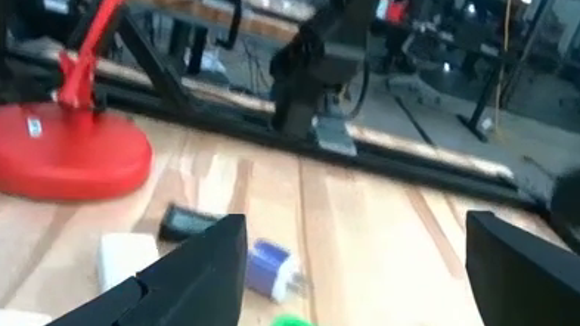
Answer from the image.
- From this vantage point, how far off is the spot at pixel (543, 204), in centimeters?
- 64.5 cm
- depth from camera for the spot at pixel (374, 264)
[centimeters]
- 42.7 cm
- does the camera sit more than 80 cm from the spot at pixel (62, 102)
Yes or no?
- no
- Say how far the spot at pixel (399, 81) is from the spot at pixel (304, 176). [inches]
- 171.6 in
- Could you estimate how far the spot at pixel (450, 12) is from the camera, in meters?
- 4.469 m
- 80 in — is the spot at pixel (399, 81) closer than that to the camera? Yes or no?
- no
